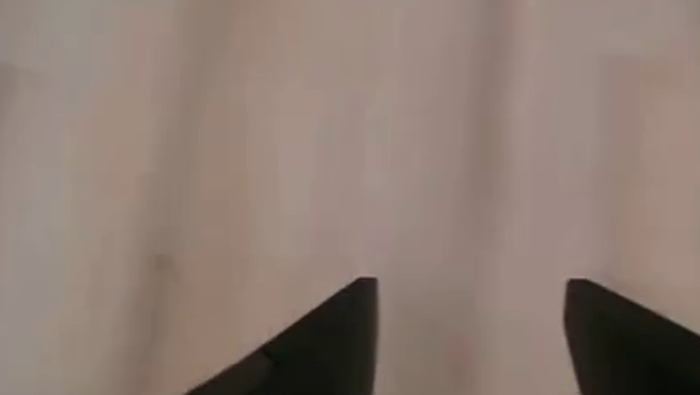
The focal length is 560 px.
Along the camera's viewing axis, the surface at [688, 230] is 22.2 centimetres out.
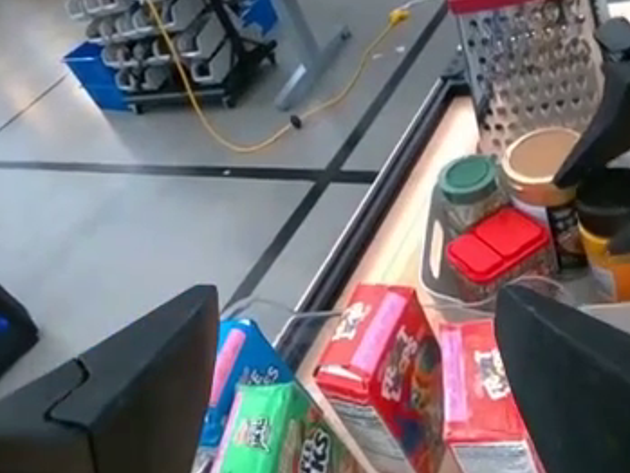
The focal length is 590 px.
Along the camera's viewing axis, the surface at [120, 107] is 394.3 centimetres out.
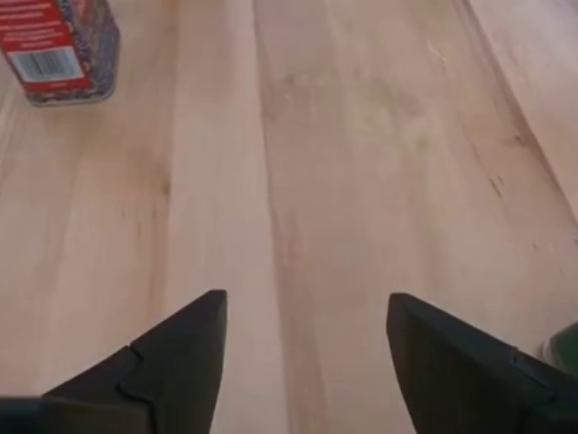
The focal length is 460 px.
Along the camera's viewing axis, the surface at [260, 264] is 19.4 centimetres out.
